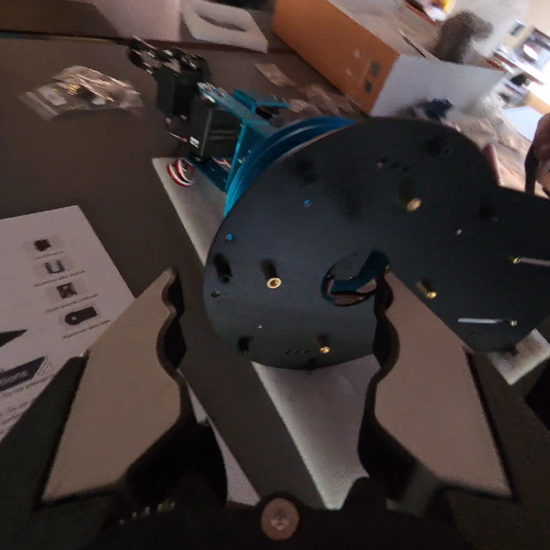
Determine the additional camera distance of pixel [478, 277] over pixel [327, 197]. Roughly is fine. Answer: Roughly 6 cm.
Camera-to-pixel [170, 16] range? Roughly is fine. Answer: Roughly 55 cm from the viewpoint.
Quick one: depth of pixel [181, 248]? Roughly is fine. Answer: About 27 cm.
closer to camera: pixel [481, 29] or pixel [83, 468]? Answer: That would be pixel [83, 468].
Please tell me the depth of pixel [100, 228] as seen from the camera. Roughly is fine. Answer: I'd estimate 26 cm.
